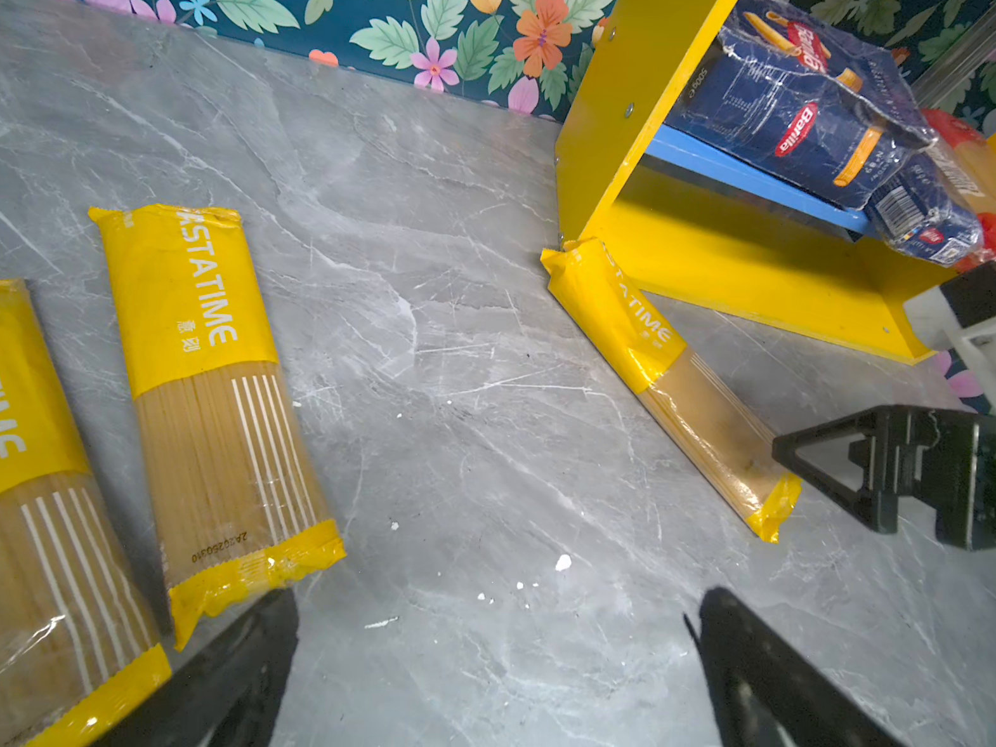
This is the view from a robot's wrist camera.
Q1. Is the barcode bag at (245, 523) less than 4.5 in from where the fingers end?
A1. no

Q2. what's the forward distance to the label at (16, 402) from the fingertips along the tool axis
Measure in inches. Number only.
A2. 5.2

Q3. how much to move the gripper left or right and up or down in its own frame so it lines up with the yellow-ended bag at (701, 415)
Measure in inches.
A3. right by 7.0 / down by 4.4

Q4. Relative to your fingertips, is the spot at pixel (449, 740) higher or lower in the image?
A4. lower

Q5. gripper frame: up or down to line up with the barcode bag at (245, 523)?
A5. down

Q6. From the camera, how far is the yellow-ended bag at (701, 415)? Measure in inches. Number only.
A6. 14.6

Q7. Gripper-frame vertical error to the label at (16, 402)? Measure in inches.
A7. down by 1.0

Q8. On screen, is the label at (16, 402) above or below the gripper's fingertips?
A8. above

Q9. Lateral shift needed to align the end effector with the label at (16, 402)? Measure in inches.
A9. left by 9.9

